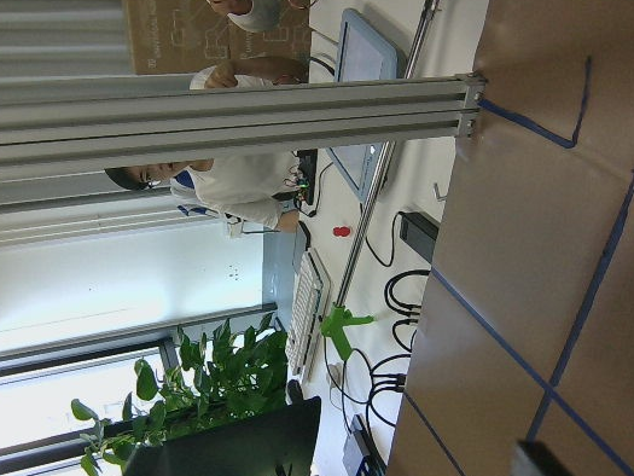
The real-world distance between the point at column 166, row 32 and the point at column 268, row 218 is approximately 1.478 m.
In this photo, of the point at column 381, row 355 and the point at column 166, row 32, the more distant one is the point at column 166, row 32.
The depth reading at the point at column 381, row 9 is 0.957 m.
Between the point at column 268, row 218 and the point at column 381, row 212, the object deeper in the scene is the point at column 268, row 218.
